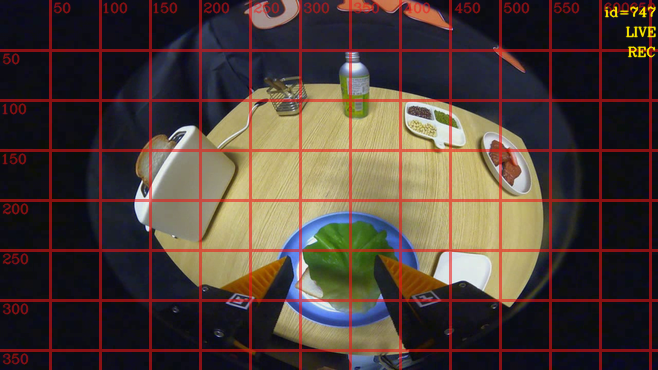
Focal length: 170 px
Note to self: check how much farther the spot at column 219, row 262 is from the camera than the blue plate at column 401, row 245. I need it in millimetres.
37 mm

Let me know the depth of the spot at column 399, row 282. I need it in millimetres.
91 mm

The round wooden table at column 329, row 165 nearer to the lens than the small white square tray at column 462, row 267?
no

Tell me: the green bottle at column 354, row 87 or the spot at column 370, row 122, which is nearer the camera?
the green bottle at column 354, row 87

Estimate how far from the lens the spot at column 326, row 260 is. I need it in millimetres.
208 mm

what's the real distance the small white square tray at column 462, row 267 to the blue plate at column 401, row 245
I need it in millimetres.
128 mm

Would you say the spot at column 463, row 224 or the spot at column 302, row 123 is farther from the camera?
the spot at column 302, row 123

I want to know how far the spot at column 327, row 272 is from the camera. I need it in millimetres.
200 mm

